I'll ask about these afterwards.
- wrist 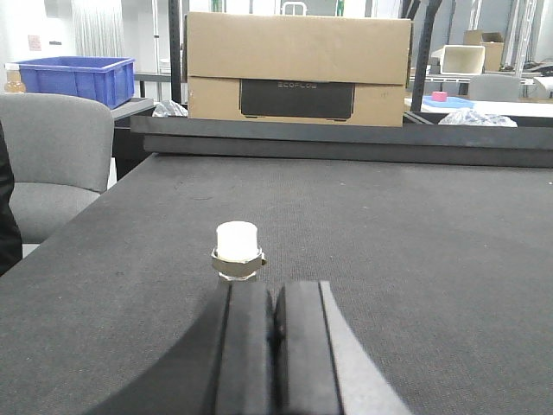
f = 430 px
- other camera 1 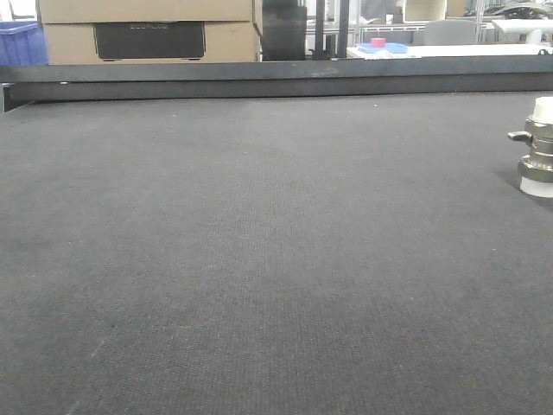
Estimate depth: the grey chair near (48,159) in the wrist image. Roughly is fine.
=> Its depth is about 1226 millimetres.
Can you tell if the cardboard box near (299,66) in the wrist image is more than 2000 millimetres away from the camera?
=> nope
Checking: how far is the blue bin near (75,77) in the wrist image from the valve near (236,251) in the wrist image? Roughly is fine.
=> My estimate is 1366 millimetres.
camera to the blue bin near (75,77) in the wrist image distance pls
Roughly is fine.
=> It's roughly 1477 millimetres from the lens.
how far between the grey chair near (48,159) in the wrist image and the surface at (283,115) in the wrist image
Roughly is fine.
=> Around 722 millimetres.
